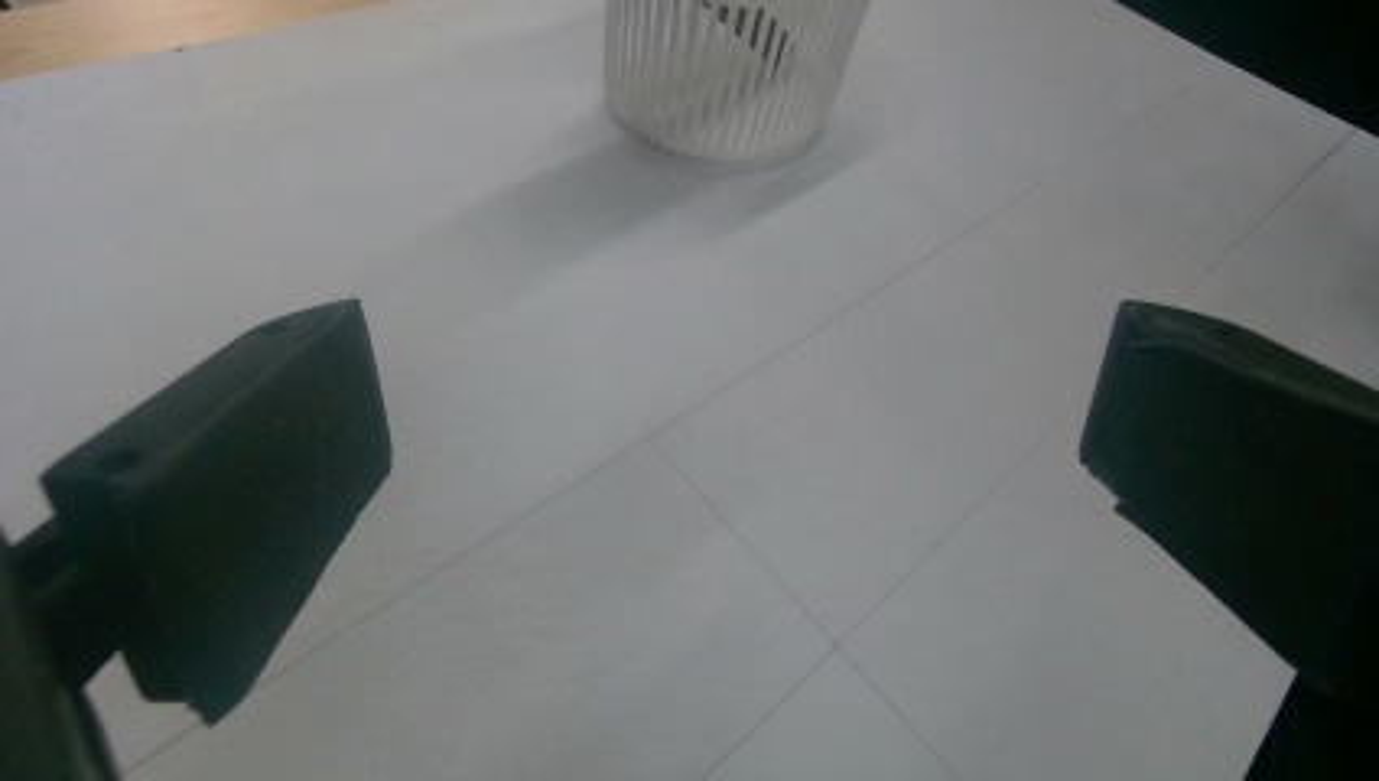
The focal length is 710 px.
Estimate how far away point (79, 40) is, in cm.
34.4
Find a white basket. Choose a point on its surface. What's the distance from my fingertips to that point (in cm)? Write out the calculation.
Where the fingertips would meet: at (720, 360), depth ~ 10.8 cm
White basket: at (720, 69), depth ~ 29.8 cm
Ahead = object depth - fingertip depth = 29.8 - 10.8 = 19.0 cm
Right of the fingertips ~ 0.8 cm
Down from the fingertips ~ -13.1 cm
Distance = sqrt(ahead**2 + right**2 + down**2) = sqrt(19.0**2 + 0.8**2 + (-13.1)**2) = 23.1 cm
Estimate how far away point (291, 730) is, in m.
0.18
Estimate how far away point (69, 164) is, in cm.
28.0
